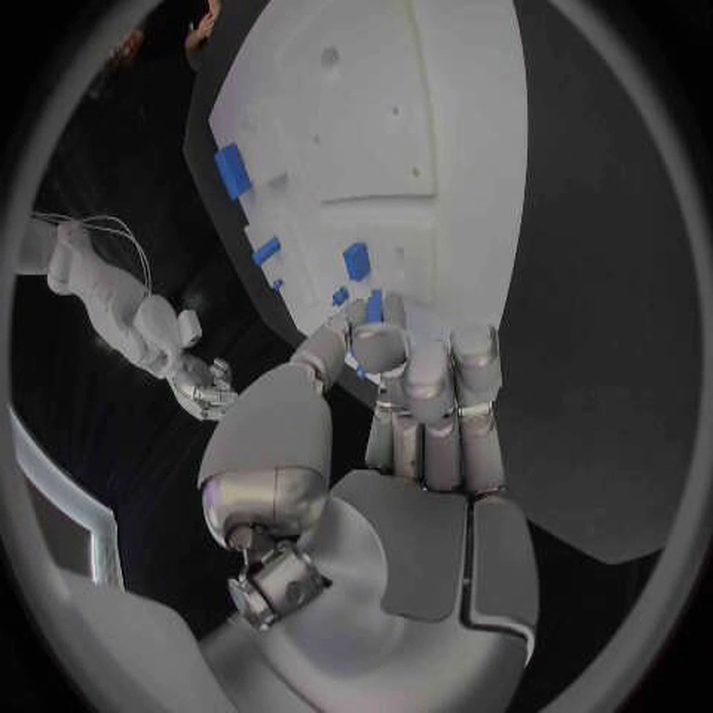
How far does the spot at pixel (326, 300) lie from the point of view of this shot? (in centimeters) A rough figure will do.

27 cm.

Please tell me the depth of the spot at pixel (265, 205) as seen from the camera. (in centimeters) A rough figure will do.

23 cm.

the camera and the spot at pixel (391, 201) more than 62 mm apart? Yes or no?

Yes.

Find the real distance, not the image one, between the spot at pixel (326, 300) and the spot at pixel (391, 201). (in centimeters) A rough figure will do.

17 cm.

